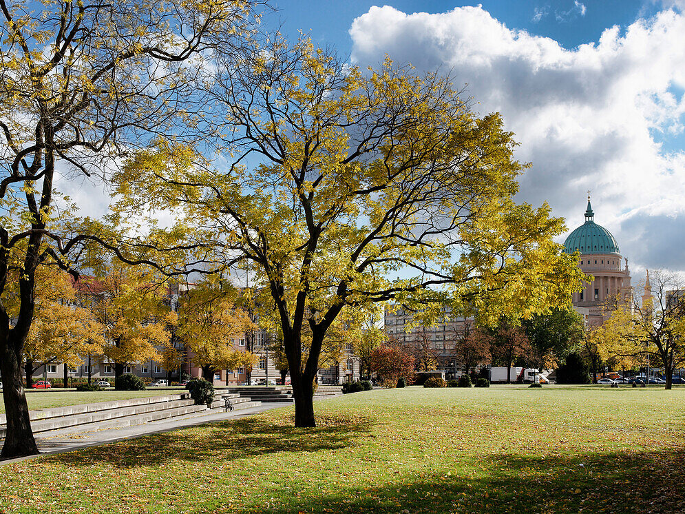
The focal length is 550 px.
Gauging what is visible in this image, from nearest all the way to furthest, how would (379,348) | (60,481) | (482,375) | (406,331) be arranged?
(60,481)
(406,331)
(379,348)
(482,375)

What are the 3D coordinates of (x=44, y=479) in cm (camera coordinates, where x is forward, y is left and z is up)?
(934, 511, -381)

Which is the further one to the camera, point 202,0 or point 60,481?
point 202,0

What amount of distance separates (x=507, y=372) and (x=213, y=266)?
6589cm

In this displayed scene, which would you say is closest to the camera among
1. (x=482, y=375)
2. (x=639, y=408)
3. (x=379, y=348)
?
(x=639, y=408)

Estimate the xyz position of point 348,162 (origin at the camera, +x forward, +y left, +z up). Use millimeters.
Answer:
(16142, -163, 2779)

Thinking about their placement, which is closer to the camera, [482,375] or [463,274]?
[463,274]

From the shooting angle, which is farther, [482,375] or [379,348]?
[482,375]

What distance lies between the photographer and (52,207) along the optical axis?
12.0 meters

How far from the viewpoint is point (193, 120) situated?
12.8 m

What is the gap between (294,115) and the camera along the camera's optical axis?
15992 mm

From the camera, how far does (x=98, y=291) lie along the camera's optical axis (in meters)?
44.1

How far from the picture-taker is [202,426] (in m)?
18.3

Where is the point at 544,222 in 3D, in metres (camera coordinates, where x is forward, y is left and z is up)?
(14.33, -5.30, 0.91)

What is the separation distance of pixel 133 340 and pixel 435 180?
34.2 meters

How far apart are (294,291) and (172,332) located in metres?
39.9

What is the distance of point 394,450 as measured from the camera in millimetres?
12280

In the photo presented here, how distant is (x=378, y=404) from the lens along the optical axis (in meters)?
25.4

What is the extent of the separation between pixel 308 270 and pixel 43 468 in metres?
6.95

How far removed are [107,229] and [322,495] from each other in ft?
27.7

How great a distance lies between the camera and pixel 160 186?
13.9 metres

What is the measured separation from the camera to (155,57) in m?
12.0

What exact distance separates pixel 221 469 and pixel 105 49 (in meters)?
8.55
